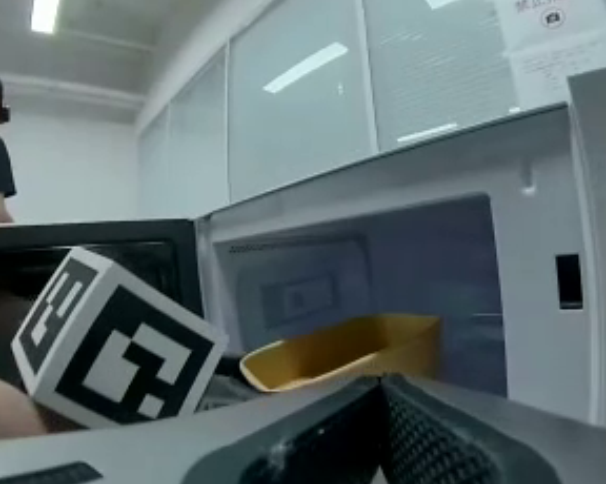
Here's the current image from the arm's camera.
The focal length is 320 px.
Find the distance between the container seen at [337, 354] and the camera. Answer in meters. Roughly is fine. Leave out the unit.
0.32
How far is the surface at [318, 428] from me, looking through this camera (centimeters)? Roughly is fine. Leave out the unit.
8
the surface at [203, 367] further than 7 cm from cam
yes
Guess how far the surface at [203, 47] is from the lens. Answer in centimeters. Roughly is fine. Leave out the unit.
221
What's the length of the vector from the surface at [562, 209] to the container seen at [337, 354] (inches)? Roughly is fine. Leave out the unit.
11
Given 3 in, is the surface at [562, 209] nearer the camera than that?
no
